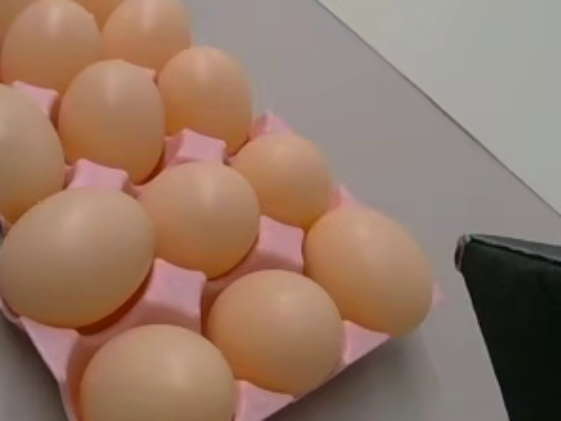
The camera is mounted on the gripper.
How far off is pixel 163,158 from whoever took this picture? A rough figure will do.
Around 28 cm.
I want to know how far pixel 323,211 is from the camera. A rough figure will do.
I'd say 27 cm.
What's the camera depth reading for pixel 65,146? A rough figure will do.
Somewhere near 26 cm.
distance from pixel 59,71 to pixel 65,146? A rough figure will do.
approx 4 cm
Depth check: is pixel 512,391 in front of pixel 59,71 from the camera's point of view? Yes or no?
yes
i need the depth for pixel 201,116
A rough figure will do.
Estimated at 29 cm.
